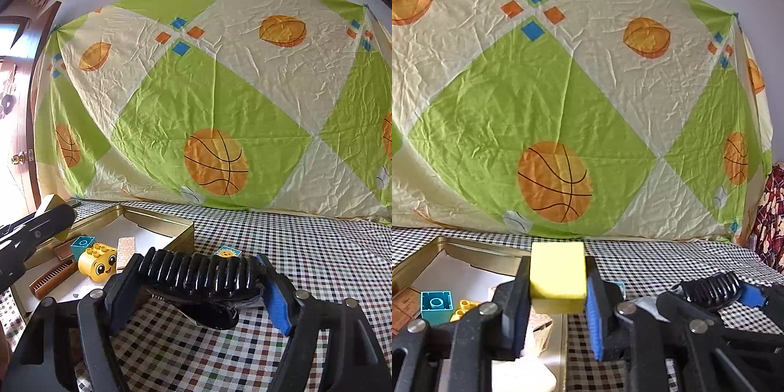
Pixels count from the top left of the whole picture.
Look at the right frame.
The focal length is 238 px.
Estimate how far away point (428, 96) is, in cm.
37.3
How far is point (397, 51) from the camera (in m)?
0.328
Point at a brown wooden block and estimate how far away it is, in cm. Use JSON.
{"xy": [395, 309], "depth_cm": 18.6}
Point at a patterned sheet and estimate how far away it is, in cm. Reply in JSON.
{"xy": [525, 92], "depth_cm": 41.3}
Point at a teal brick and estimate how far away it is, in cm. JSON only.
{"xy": [435, 305], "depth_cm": 18.7}
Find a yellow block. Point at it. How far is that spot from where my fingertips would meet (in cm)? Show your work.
Where the fingertips would meet: at (556, 265), depth ≈ 13.1 cm
Yellow block: at (557, 274), depth ≈ 10.2 cm
Ahead = object depth − fingertip depth = 10.2 − 13.1 = -2.9 cm
Right of the fingertips ≈ 0.1 cm
Down from the fingertips ≈ -0.4 cm
Total distance = √(ahead² + right² + down²) = √((-2.9)² + 0.1² + (-0.4)²) = 2.9 cm
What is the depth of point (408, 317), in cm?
18.5
